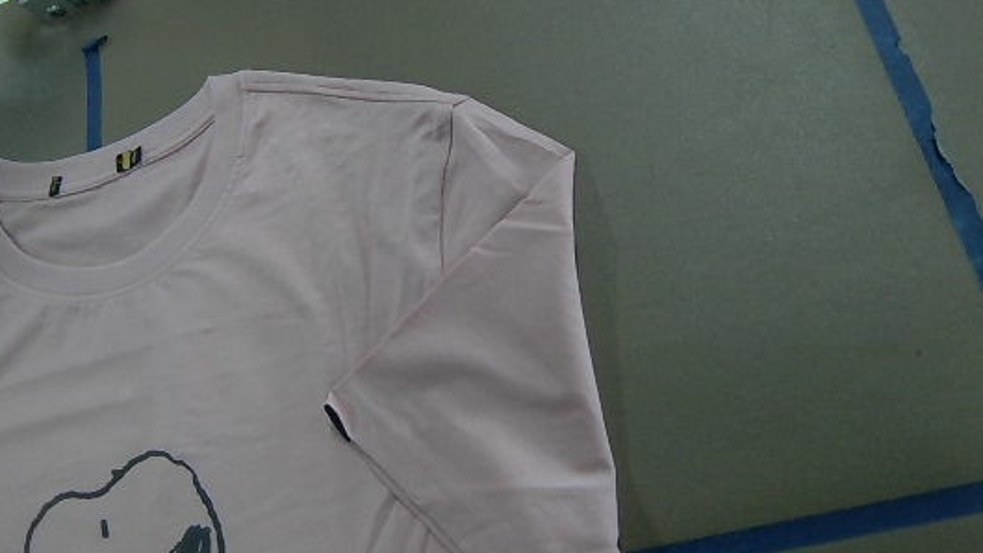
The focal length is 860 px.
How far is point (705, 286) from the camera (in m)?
0.350
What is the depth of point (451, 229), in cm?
39.6
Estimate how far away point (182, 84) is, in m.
0.486
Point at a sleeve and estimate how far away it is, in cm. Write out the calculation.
Location: (472, 411)
Opposite edges: (339, 428), (593, 386)
Apparent span = sqrt((593 - 339)^2 + (428 - 386)^2) = 257 px
Actual span: about 11.2 cm
Distance from the camera = focal length * actual span / apparent span = 860 * 11.2 / 257 = 37.5 cm
